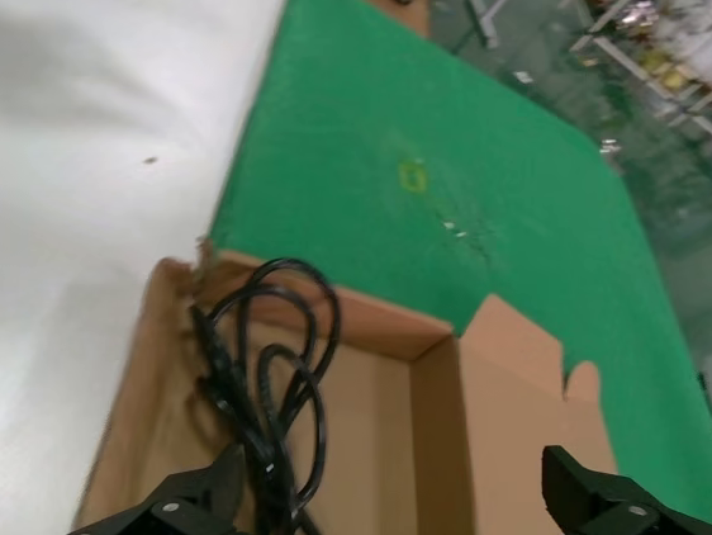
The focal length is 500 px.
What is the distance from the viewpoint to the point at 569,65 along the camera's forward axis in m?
3.54

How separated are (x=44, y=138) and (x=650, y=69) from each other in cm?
458.7

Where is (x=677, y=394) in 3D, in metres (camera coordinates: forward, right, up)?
(0.566, 0.369, -0.146)

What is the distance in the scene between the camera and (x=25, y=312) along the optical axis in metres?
0.28

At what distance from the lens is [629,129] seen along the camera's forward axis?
3.48 meters

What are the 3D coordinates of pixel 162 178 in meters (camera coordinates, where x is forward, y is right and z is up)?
(0.369, -0.144, 0.067)

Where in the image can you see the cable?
[271,360]

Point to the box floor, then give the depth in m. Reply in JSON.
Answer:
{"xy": [381, 411], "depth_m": 0.356}

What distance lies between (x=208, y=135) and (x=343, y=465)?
0.28 metres

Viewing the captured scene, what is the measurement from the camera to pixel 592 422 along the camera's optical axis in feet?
1.52

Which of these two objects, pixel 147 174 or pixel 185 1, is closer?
pixel 147 174

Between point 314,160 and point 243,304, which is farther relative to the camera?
point 314,160

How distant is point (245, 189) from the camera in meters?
0.39

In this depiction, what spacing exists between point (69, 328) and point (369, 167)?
30.2cm

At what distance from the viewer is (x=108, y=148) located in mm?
358

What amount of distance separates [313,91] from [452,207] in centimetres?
18.8

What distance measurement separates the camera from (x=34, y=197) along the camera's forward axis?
0.31 metres

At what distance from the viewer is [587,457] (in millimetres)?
437

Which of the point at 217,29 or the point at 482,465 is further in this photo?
the point at 217,29
